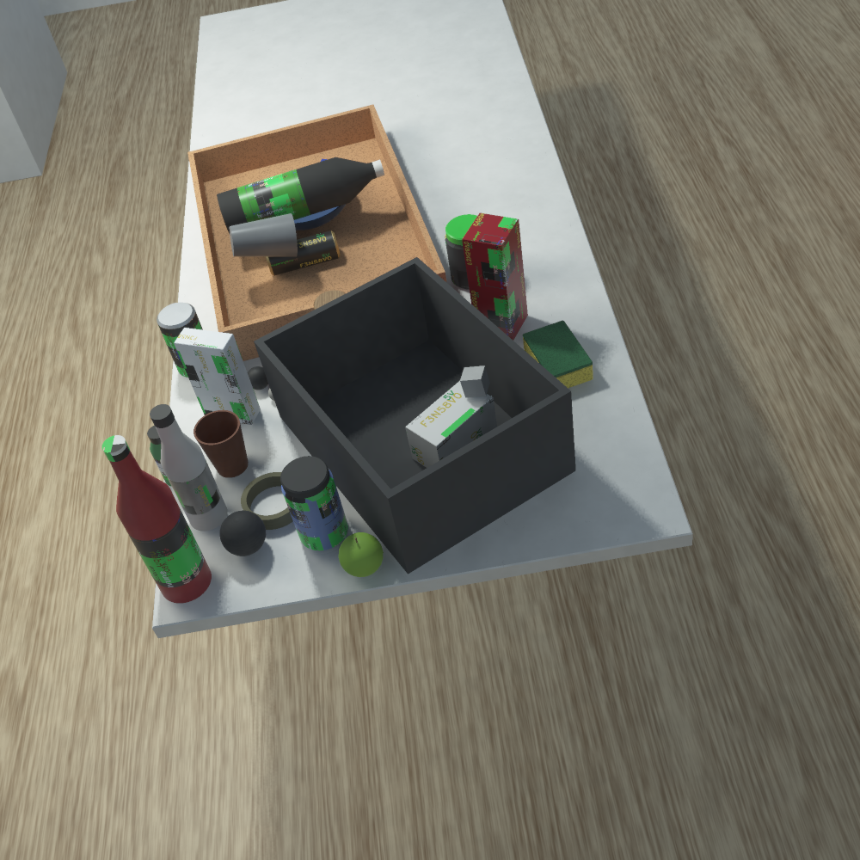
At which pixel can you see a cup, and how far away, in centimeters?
(265, 237), 191.3 centimeters

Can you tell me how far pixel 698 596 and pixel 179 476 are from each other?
1.182 metres

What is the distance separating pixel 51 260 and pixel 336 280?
173.8 cm

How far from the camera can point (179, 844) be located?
2020 mm

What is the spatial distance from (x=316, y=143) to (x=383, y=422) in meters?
0.829

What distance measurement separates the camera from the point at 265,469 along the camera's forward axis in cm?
169.6

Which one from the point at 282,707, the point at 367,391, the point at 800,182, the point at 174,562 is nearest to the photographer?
the point at 174,562

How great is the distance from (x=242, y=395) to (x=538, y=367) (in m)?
0.497

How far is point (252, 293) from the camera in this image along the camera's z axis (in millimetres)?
1998

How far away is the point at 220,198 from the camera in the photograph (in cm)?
199.2

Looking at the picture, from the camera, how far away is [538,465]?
154.4cm

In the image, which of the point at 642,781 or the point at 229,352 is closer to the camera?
the point at 229,352

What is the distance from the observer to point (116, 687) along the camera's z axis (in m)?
2.274

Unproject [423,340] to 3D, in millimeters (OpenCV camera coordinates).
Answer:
(-11, -154, 1837)

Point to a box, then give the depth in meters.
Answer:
[450,425], 1.600 meters

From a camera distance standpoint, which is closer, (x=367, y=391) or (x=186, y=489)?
(x=186, y=489)

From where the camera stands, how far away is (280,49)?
264.2cm

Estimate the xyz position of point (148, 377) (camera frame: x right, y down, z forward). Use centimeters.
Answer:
(-76.8, -14.2, 293.2)

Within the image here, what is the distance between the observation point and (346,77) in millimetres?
2503
